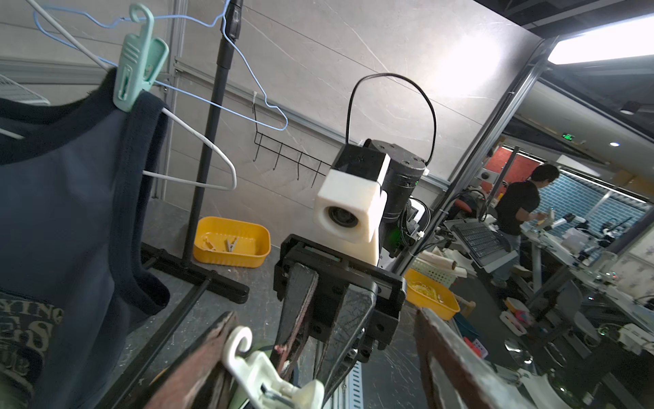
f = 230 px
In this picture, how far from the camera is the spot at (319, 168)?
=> Approximately 84.3cm
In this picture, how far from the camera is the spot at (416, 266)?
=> Approximately 108.8cm
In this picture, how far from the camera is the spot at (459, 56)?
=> Approximately 68.3cm
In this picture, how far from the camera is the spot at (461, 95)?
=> Approximately 72.2cm
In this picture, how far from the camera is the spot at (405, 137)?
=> Approximately 78.3cm
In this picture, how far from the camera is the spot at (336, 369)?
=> Approximately 14.1cm
